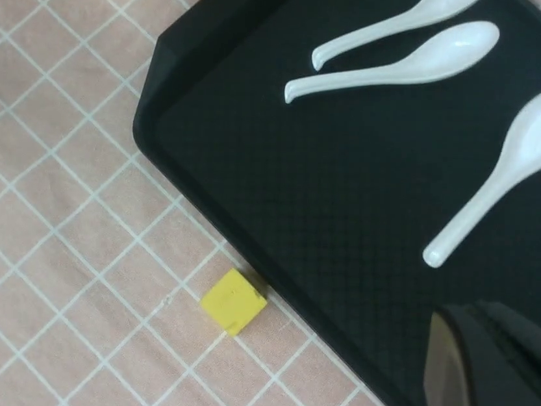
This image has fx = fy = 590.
**Question:** Compared with the spot at pixel (408, 240), is the spot at pixel (513, 404) farther from the camera? True or false?
**Answer:** False

**Question:** distance from camera to the spot at pixel (490, 230)? Measure in cm.
**Answer:** 45.7 centimeters

**Question:** Depth to the spot at pixel (165, 46), please. Measure in cm.
**Answer:** 44.1 centimeters

**Question:** Checking: how far is the spot at pixel (449, 186) from my camera right now? Measure in cm.
**Answer:** 46.3 centimeters

**Question:** What's the as-the-crow-flies distance from the spot at pixel (358, 263) to the spot at pixel (423, 232)? Measure in cm.
**Answer:** 5.5 centimeters

**Question:** i need the depth for the spot at pixel (358, 263)
Measure in cm.
**Answer:** 44.9 centimeters

